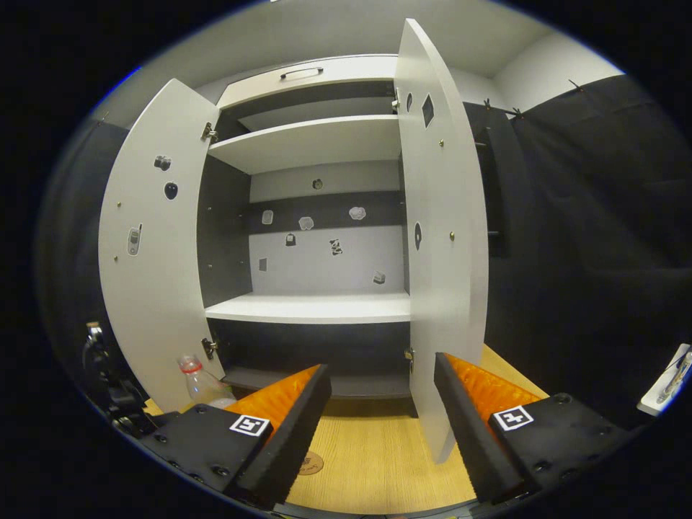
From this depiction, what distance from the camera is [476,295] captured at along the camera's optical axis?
0.164 metres

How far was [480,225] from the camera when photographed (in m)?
0.162

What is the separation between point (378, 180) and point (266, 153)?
1.272ft

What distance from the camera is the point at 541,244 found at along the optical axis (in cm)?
79.1

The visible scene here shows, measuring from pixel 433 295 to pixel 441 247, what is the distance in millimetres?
78

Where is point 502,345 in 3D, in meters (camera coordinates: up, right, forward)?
(-0.478, 0.743, 0.857)

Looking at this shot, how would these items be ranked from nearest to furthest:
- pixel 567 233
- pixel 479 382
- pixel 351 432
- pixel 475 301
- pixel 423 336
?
pixel 479 382 → pixel 475 301 → pixel 423 336 → pixel 351 432 → pixel 567 233

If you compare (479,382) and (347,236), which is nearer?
(479,382)

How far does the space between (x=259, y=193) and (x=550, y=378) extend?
1.599m

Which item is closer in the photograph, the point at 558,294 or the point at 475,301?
the point at 475,301

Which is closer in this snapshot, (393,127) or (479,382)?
(479,382)

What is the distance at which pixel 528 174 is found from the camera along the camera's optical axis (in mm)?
810

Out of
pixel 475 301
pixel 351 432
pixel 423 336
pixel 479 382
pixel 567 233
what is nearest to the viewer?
pixel 479 382

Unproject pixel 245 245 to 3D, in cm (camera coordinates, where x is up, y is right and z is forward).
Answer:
(5.7, -35.5, 75.7)

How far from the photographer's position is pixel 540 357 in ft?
2.395

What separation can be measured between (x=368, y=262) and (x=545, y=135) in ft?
3.766

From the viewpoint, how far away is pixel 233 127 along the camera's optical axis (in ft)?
1.807

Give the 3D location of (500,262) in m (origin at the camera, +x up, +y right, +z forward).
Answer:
(-0.012, 0.665, 0.838)

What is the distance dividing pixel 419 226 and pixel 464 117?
19.9 centimetres

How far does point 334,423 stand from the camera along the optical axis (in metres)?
0.479

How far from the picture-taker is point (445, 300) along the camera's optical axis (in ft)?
0.742

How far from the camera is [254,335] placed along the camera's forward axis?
734 mm

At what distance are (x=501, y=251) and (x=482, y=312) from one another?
86.6 centimetres
